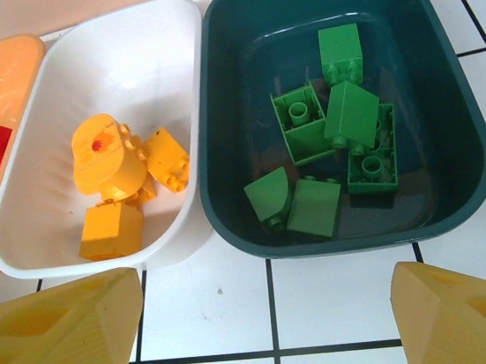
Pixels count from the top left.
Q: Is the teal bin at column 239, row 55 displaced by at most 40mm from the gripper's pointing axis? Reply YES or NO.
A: YES
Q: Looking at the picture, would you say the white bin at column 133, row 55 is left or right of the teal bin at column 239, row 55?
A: left
